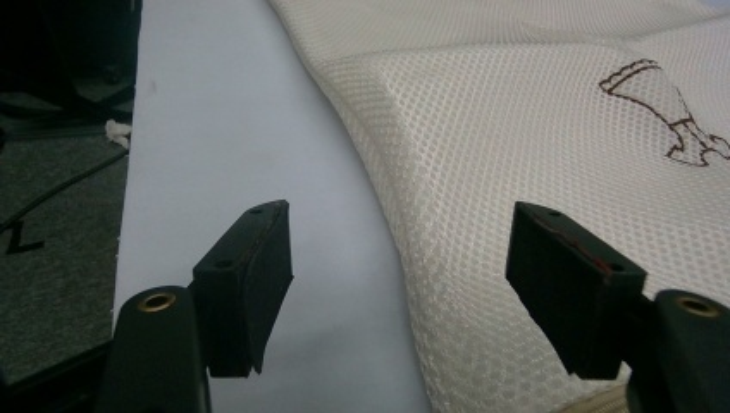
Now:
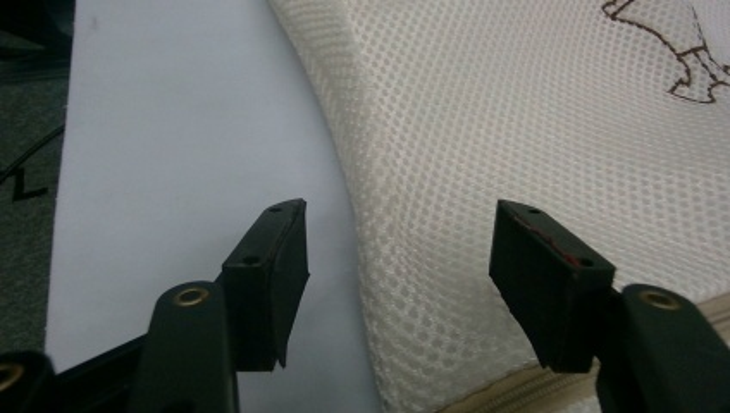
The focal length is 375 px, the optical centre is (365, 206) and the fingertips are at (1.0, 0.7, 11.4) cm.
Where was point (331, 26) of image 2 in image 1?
[374, 92]
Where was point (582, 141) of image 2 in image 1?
[597, 197]
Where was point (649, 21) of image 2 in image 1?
[641, 96]
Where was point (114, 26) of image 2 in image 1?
[171, 89]
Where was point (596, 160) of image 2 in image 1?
[612, 213]
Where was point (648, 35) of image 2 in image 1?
[641, 108]
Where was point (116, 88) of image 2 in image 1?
[171, 140]
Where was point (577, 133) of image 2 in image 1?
[591, 189]
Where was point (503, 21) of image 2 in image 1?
[518, 93]
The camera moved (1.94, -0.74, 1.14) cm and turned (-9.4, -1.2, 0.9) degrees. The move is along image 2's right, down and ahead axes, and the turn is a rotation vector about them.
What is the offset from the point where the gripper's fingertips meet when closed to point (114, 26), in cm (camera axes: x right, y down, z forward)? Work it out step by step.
Match in image 1: (171, 89)
Lens distortion: small
With the camera's turn undone = (171, 89) rotated by (9.4, 1.2, -0.9) degrees = (166, 22)
Disparity in x = 166 - 114 = 52 px
Pixels from centre = 166 - 365 = -199 px
Depth = (focal length * move right - pixels from centre * move ahead) / disparity = (375 * 1.94 - (-199) * 1.14) / 52 = (727.5 - (-226.86)) / 52 = 954.36 / 52 = 18.4 cm
Right of the camera ≈ -12.5 cm
Down from the camera ≈ -9.0 cm
Offset = (right, down, depth) - fingertips = (-12.5, -9.0, 18.4) - (1.0, 0.7, 11.4) = (-13.5, -9.7, 7.0) cm
If I closed now, would that point be between the fingertips? no
